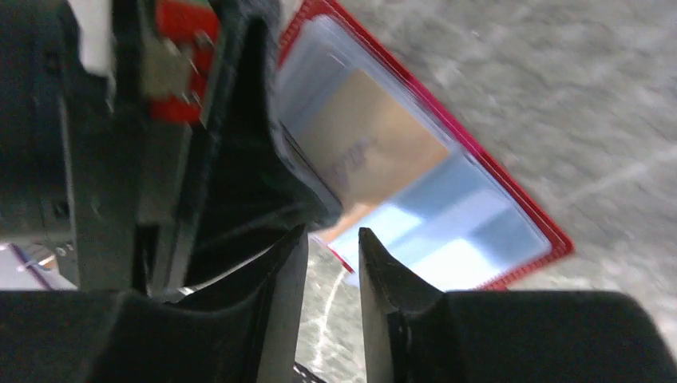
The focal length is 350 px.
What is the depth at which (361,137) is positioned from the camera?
0.492ft

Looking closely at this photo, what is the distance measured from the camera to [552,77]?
129 mm

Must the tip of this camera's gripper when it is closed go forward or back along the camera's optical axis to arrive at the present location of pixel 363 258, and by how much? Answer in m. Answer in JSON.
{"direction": "back", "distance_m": 0.045}

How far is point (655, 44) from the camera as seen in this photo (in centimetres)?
11.4

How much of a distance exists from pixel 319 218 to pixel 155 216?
0.089 meters

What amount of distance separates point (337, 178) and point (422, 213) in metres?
0.044

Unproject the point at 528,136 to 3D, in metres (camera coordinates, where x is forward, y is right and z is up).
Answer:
(0.141, 0.075, 0.022)

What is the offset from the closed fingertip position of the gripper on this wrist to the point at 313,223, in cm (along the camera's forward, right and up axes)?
(0.8, -0.8, 0.4)

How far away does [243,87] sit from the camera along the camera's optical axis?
7.6cm

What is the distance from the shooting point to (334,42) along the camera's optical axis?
150 millimetres

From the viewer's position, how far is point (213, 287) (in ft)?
0.270

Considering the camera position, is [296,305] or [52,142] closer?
[52,142]

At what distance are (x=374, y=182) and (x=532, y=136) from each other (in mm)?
69

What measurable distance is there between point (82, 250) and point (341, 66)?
0.107m

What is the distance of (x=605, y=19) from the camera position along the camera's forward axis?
0.380ft

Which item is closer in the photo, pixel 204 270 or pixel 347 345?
pixel 204 270

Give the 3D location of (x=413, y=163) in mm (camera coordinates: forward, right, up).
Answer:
(152, 30, 11)

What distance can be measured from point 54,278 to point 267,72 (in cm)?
47.7

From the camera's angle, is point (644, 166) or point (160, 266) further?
point (644, 166)

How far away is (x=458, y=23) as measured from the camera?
0.134 metres

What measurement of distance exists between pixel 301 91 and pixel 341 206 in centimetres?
5.7

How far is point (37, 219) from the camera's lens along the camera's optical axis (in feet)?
0.230

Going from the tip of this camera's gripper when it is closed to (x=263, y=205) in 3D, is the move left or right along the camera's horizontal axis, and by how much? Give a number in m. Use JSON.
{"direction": "left", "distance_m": 0.024}

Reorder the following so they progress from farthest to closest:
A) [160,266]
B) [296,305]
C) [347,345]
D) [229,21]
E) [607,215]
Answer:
[347,345] > [607,215] > [296,305] > [160,266] > [229,21]

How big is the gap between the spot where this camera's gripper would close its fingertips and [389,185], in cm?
3.6

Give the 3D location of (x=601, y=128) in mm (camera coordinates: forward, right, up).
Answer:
(129, 97, 23)

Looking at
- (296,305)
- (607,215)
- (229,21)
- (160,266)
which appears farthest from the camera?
(607,215)
